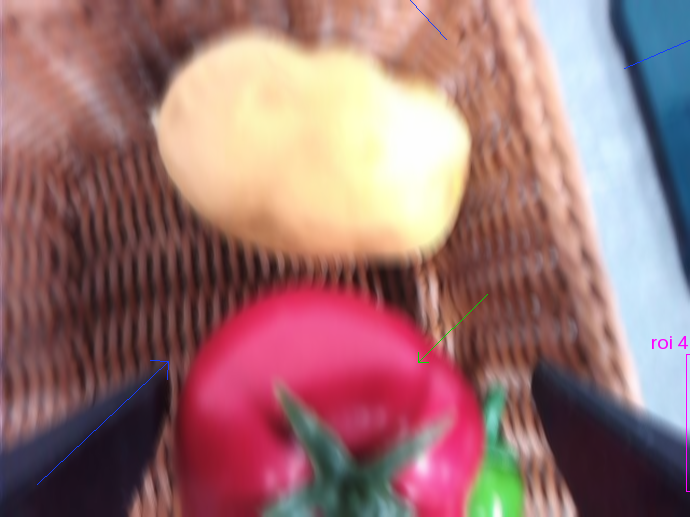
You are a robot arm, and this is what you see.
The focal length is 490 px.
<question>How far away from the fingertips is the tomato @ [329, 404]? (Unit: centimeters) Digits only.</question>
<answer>1.5</answer>
